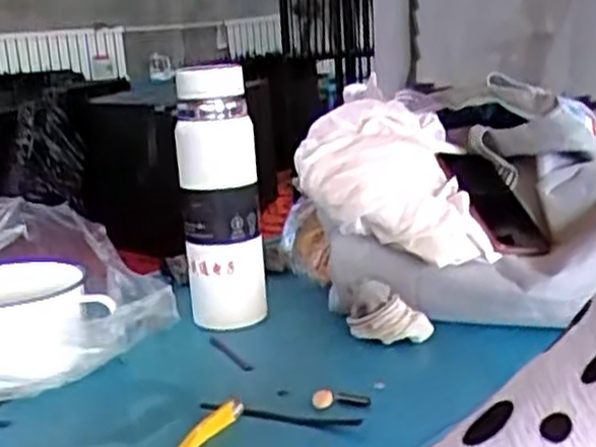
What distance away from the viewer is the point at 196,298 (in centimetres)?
88.3

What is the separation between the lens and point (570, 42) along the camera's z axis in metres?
0.919

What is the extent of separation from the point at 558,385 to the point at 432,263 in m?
0.635

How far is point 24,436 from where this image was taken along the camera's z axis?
26.51 inches

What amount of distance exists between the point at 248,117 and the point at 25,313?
0.315 metres

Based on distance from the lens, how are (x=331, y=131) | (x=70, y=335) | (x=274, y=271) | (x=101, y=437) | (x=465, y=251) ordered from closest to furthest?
(x=101, y=437), (x=70, y=335), (x=465, y=251), (x=331, y=131), (x=274, y=271)

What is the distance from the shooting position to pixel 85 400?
2.414 feet

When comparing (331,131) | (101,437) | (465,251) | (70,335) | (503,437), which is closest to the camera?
(503,437)

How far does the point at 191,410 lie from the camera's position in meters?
0.682

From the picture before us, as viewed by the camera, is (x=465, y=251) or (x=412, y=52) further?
(x=412, y=52)

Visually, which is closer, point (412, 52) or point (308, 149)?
point (308, 149)

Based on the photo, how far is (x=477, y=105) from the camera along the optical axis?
0.937 meters

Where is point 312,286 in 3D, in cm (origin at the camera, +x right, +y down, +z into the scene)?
(1.8, 8.0, 99.5)

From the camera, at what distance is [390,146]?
898 millimetres

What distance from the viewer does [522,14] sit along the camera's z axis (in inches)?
37.60

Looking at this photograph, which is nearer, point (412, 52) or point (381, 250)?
point (381, 250)

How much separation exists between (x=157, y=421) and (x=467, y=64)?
0.607m

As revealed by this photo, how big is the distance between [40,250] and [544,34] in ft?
2.127

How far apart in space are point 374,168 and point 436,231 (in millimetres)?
106

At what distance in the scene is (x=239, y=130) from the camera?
90.9 centimetres

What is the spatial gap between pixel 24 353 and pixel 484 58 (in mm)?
647

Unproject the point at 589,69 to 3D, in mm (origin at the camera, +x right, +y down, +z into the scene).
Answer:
(338, -179, 921)

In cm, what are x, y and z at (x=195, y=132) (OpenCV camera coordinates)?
(-11.2, -9.9, 86.7)
